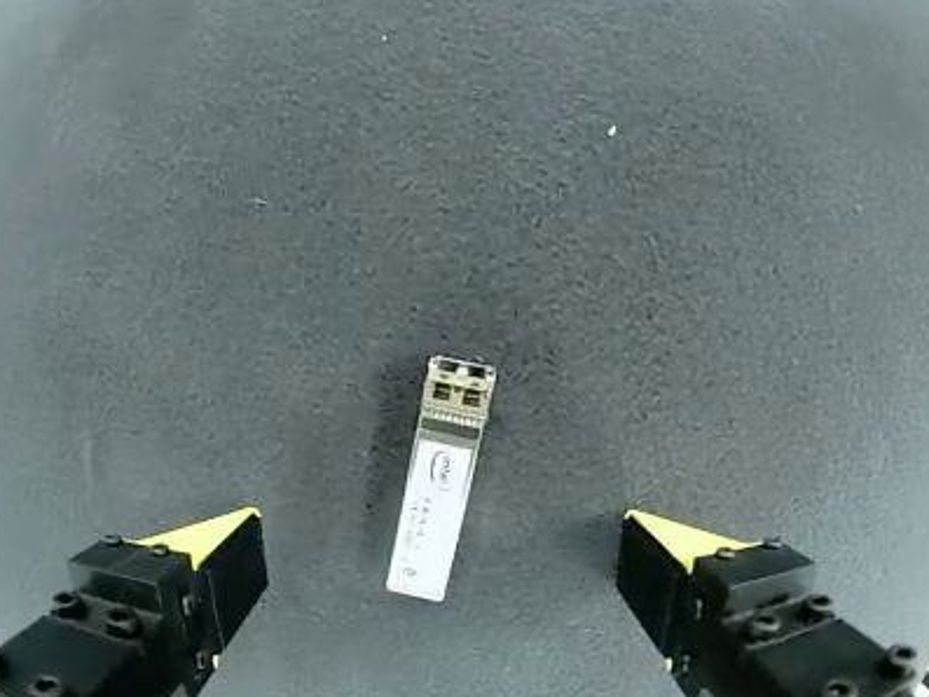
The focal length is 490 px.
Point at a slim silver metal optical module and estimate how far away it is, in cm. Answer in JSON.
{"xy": [459, 387], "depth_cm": 9.9}
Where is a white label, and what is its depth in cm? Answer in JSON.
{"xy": [434, 501], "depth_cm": 10.0}
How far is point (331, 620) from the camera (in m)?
0.108
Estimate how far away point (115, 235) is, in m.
0.115
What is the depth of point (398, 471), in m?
0.107
